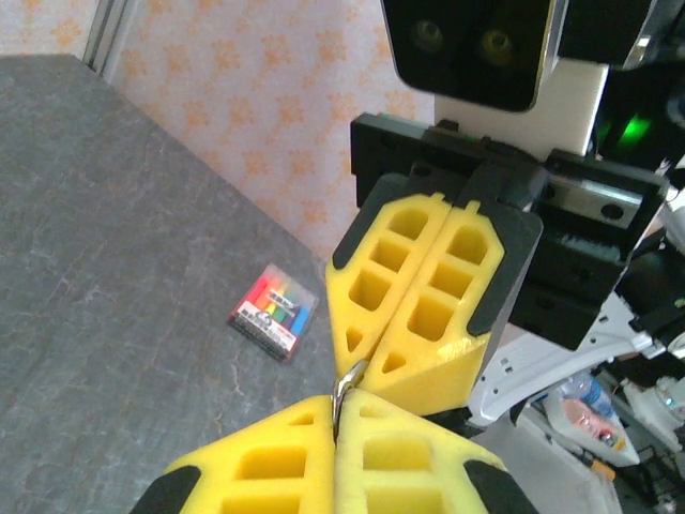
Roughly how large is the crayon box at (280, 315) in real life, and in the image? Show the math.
Physical size ≈ 9.4 cm
Edges: (248, 292), (303, 332)
Size in the image = √((303 − 248)² + (332 − 292)²) = 68 px
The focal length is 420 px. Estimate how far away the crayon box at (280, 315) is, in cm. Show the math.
Depth = focal length × physical size ÷ size in the image = 420 × 9.4 ÷ 68 = 58.1 cm
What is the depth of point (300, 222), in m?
0.819
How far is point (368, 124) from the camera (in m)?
0.150
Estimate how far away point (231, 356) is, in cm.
51.2
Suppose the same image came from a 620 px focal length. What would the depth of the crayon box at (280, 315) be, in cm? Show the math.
Depth = focal length × physical size ÷ size in the image = 620 × 9.4 ÷ 68 = 85.7 cm
